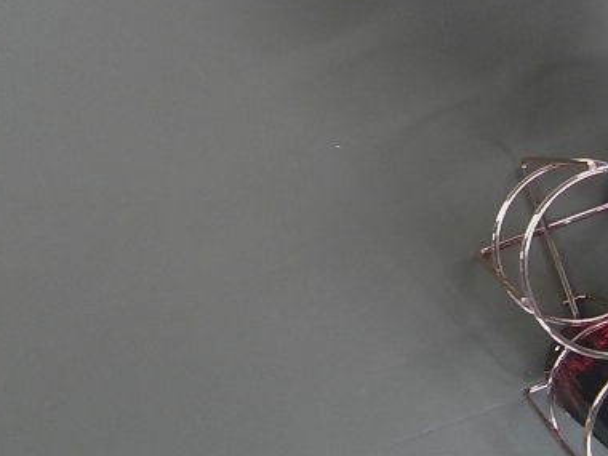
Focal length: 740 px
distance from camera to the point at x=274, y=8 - 0.424 m
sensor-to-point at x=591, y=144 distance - 0.427 m
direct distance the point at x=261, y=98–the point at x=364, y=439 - 0.213 m
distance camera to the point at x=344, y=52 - 0.426 m
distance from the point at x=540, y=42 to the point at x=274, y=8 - 0.155 m
